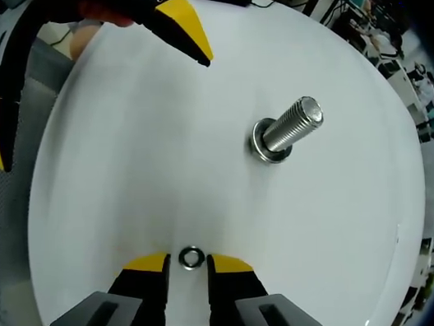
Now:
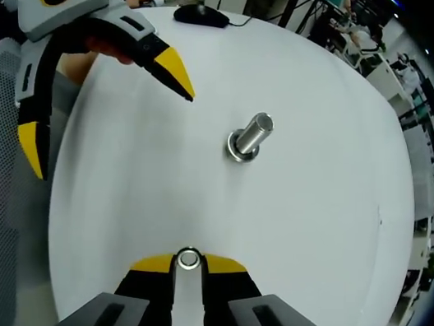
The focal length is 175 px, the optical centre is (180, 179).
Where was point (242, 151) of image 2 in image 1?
[270, 148]
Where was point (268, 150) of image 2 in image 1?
[297, 149]
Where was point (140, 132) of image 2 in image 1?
[138, 115]
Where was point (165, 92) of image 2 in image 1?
[174, 68]
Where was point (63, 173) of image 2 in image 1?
[46, 162]
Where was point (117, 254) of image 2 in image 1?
[103, 266]
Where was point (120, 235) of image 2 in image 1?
[106, 245]
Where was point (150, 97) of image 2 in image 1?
[156, 73]
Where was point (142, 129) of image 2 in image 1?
[142, 111]
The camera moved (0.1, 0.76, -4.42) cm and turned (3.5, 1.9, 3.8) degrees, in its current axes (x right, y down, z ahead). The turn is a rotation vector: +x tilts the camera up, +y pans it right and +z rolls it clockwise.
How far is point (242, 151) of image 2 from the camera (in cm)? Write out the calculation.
Match in image 1: (270, 148)
Lens distortion: too large to triangulate
Depth ≈ 16.6 cm
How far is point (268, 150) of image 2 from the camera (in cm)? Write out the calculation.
Match in image 1: (297, 149)
Lens distortion: too large to triangulate
Depth ≈ 18.7 cm
